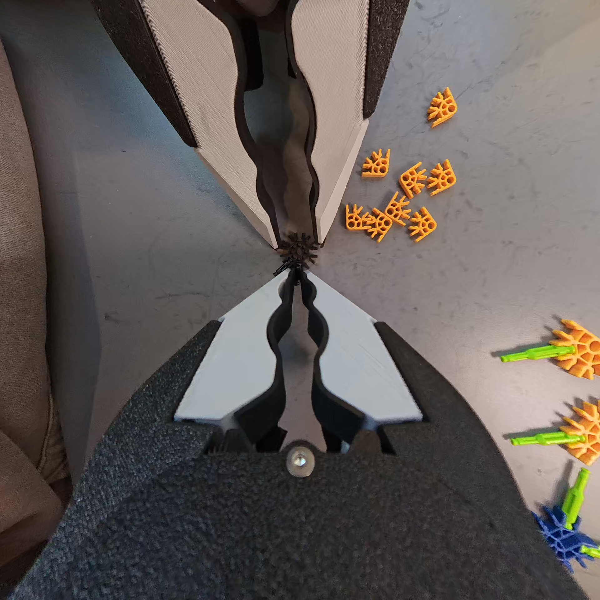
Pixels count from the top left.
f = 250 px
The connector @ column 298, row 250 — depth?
about 15.4 centimeters
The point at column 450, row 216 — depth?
about 14.7 centimeters
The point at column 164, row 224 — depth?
about 16.1 centimeters
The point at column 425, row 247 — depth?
about 14.9 centimeters
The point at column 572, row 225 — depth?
about 14.1 centimeters
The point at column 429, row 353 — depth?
about 15.4 centimeters
